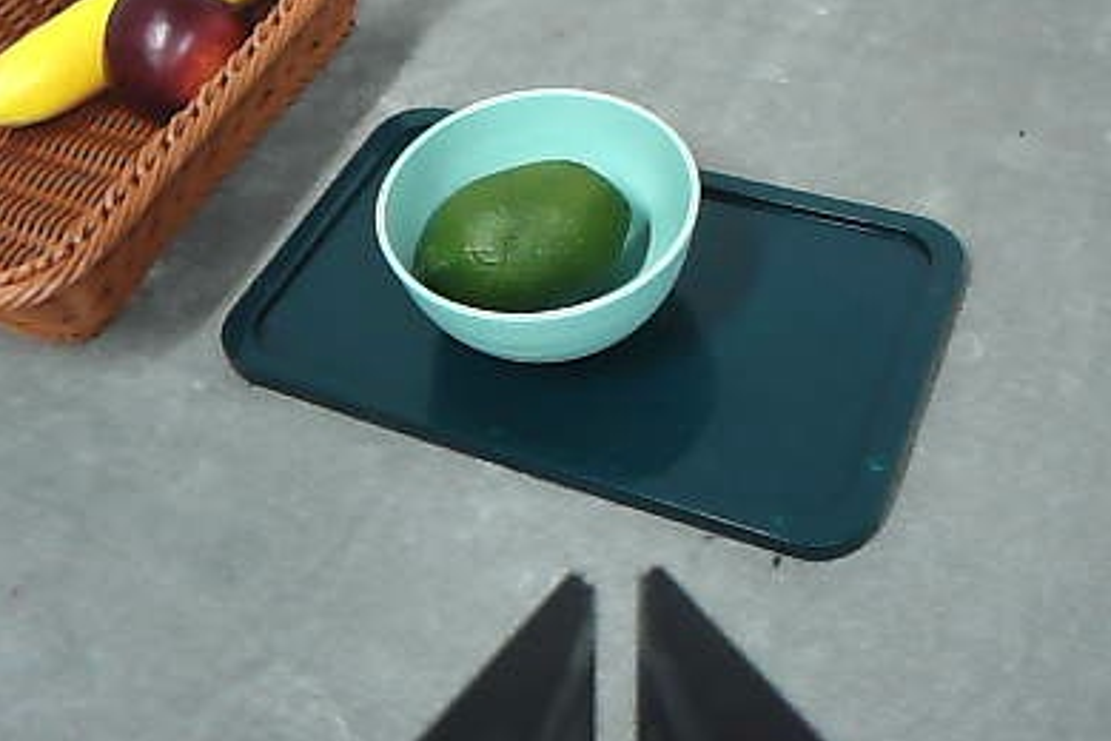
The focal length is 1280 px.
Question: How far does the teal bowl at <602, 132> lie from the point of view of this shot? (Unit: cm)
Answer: approximately 50.3 cm

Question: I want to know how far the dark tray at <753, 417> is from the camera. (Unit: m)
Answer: approximately 0.470 m

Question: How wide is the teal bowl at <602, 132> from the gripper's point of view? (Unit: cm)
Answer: approximately 11.5 cm

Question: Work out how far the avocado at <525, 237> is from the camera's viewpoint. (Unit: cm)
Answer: approximately 46.8 cm

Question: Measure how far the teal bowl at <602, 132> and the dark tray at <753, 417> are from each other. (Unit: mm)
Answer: approximately 127 mm

